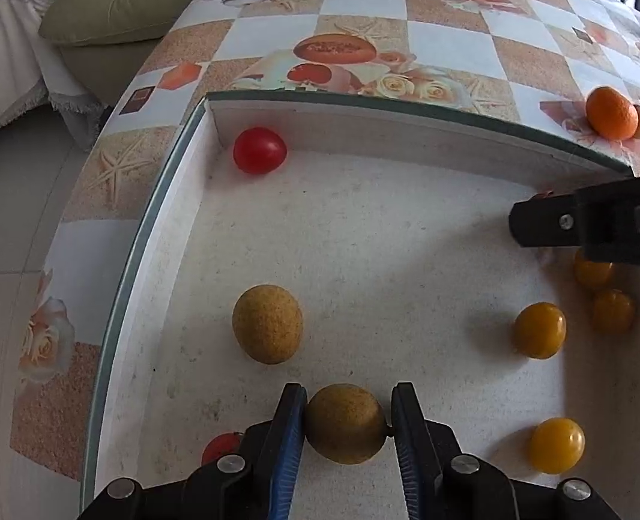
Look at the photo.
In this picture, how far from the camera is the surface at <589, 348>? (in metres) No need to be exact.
0.13 m
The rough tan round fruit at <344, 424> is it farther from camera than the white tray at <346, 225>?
nope
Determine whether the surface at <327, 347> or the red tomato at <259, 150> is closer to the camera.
the surface at <327, 347>
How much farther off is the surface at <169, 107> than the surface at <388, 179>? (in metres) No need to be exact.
0.04 m
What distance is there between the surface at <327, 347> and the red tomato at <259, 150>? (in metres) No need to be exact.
0.09 m
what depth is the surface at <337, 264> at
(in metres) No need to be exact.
0.15 m
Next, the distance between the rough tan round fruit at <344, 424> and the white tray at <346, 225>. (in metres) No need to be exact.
0.08 m
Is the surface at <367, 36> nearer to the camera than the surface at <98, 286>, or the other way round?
the surface at <98, 286>
